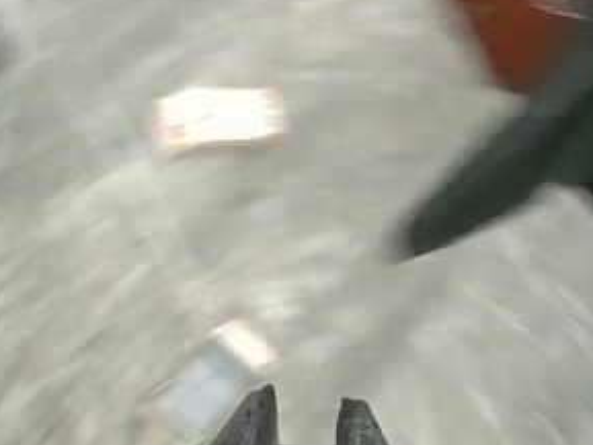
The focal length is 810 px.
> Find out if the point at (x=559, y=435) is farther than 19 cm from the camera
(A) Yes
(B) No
(A) Yes
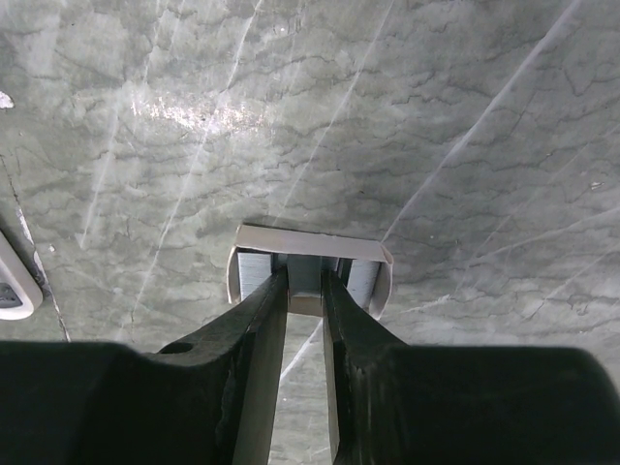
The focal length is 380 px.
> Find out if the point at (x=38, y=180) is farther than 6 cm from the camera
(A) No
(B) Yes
(B) Yes
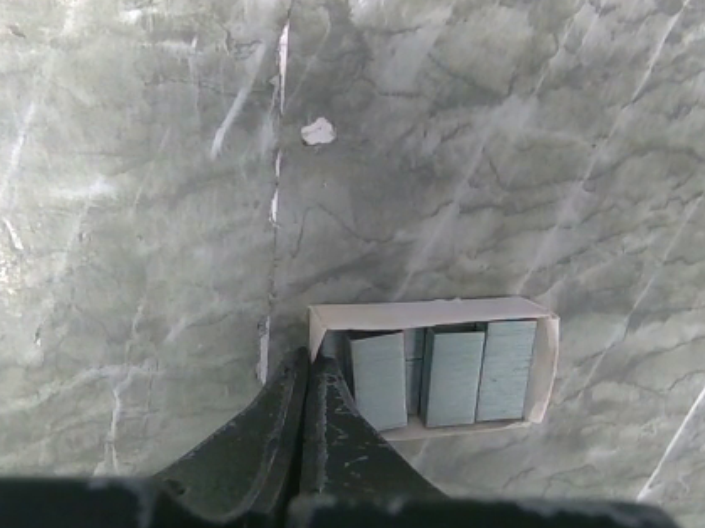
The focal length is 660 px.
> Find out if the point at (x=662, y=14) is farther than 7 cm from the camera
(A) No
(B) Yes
(B) Yes
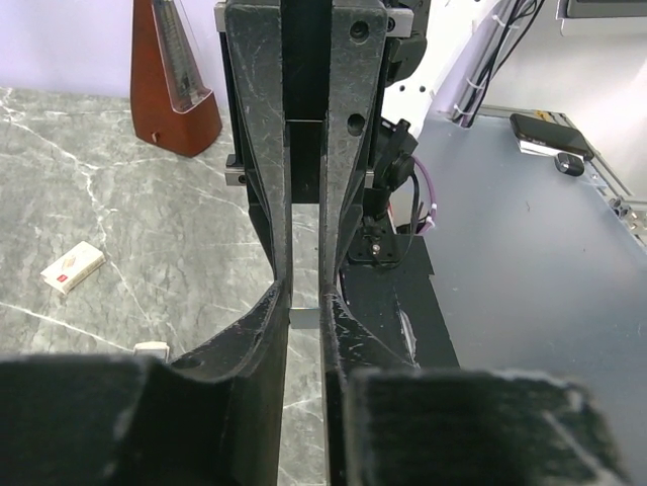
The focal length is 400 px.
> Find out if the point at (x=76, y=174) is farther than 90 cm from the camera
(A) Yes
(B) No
(B) No
